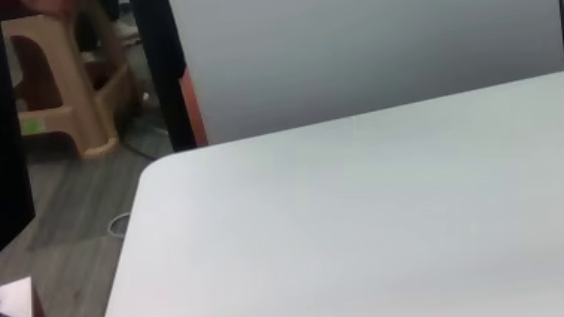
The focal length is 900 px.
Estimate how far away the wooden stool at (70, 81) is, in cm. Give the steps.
Physical span ≈ 44.2 cm
Opposite edges: (47, 17), (96, 154)
Apparent span = √((96 − 47)² + (154 − 17)²) = 145 px
Distance from the camera = focal length × physical span ÷ apparent span = 900 × 44.2 ÷ 145 = 274.3 cm
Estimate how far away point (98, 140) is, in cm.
269.0
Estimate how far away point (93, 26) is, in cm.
286.5
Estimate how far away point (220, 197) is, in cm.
74.4
